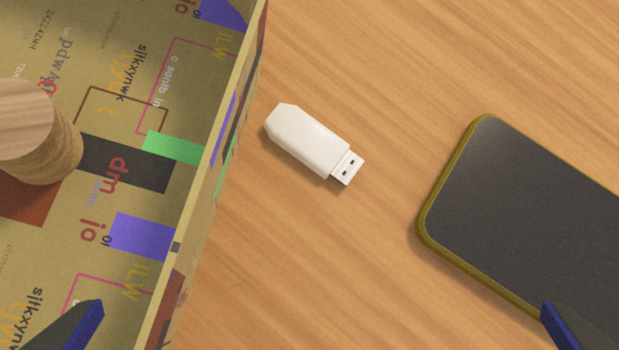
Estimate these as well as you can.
distance camera the spot at pixel (17,269)
A rough figure will do. Say it as you would aloud. -> seventeen centimetres
Could you tell me how far apart the cylinder near (36,135) and the spot at pixel (14,263) really are? A rough figure will do. Say it as you would aloud. -> five centimetres
I'm wondering how far the spot at pixel (419,48) is from the phone near (526,224). A rough figure will do. Say it as you would aloud. -> ten centimetres
What's the camera depth reading for the phone near (526,224)? A rough figure will do. Say it as you would aloud. -> twenty centimetres
Is the cylinder near (36,135) nearer to the point the photo was taken from than the plug near (312,144)? -> yes
Between the spot at pixel (419,48) and the spot at pixel (79,133), which is further from where the shot was taken? -> the spot at pixel (419,48)
